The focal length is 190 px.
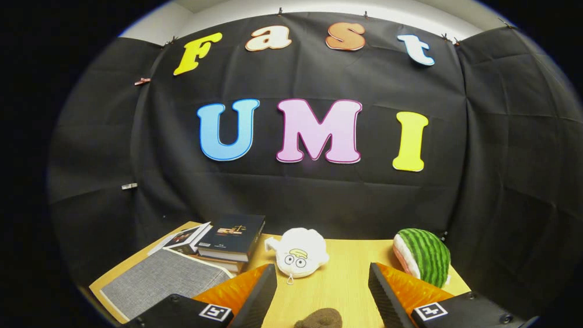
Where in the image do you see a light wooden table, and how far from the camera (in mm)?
(345, 286), 412 mm

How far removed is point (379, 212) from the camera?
0.79m

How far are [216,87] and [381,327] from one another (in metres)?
1.17

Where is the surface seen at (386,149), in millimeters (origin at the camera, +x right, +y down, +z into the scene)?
(412, -83, 768)

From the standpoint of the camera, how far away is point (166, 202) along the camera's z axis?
88.9cm

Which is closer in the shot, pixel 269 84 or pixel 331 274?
pixel 331 274

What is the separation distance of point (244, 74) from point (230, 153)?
0.44 meters

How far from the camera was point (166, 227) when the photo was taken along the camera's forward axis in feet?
2.87

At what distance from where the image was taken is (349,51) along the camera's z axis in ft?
2.44

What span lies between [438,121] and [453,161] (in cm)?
25.1

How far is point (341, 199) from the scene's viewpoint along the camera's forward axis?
32.05 inches

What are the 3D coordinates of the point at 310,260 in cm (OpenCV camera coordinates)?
(4.4, 31.0, 47.8)

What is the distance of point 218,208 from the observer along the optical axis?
0.89 metres

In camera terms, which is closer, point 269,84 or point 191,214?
point 269,84

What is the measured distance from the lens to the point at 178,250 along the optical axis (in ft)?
1.56

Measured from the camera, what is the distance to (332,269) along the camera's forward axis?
1.651 ft

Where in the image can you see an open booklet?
(184,238)

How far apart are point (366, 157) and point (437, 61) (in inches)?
31.57
